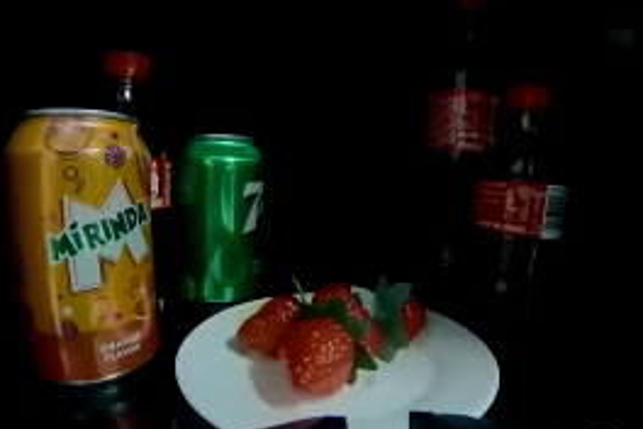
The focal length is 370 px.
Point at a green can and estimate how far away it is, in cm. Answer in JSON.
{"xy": [222, 220], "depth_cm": 22.8}
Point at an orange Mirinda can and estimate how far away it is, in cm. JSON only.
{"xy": [81, 244], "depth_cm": 11.7}
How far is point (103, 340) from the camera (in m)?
0.13
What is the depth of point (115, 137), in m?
0.12
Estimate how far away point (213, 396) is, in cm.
13.0
